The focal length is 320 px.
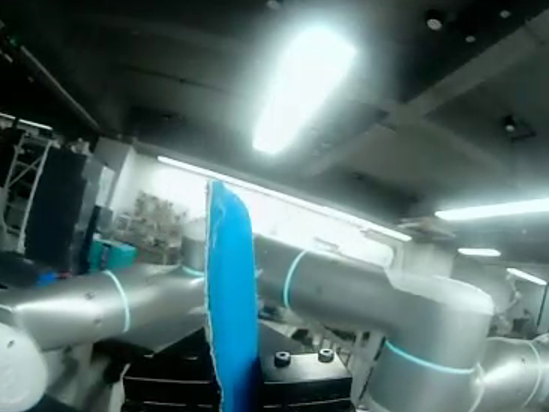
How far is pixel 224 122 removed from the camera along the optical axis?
4771mm

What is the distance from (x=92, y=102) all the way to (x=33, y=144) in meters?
1.275

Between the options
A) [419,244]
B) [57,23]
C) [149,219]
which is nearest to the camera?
[57,23]

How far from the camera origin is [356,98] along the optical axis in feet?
10.880

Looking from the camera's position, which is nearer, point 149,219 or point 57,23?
point 57,23

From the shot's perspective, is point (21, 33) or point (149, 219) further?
point (149, 219)

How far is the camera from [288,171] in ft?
19.070

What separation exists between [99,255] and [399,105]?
293.1cm

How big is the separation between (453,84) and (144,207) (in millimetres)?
5273

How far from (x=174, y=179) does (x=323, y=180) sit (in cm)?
277.8

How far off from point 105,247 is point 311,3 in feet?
8.087

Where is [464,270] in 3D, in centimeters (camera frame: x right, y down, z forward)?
(439.9, 143.8, 625.1)

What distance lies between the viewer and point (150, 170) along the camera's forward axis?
565.9 centimetres

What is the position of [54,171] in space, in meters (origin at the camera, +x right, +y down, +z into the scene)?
(-1.367, -0.224, 1.635)

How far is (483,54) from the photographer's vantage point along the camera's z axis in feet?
5.545

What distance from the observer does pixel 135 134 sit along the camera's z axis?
211.78 inches

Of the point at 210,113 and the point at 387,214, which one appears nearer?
the point at 210,113

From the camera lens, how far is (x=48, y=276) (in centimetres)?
127.7

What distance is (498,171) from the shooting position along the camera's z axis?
358.8 centimetres

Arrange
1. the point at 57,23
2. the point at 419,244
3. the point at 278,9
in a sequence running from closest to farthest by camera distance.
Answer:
the point at 278,9 < the point at 57,23 < the point at 419,244

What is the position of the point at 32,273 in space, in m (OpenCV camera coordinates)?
(-1.229, 0.350, 1.250)

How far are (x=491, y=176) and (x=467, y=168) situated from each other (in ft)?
1.350

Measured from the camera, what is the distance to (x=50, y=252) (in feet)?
4.996
